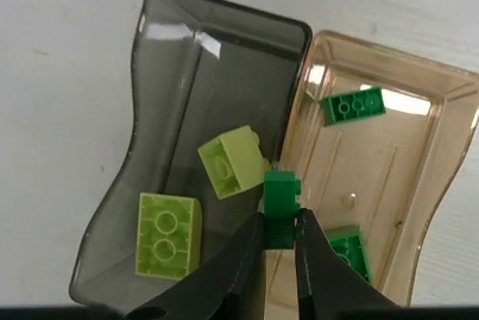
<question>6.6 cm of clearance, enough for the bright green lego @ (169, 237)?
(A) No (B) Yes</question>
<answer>(B)</answer>
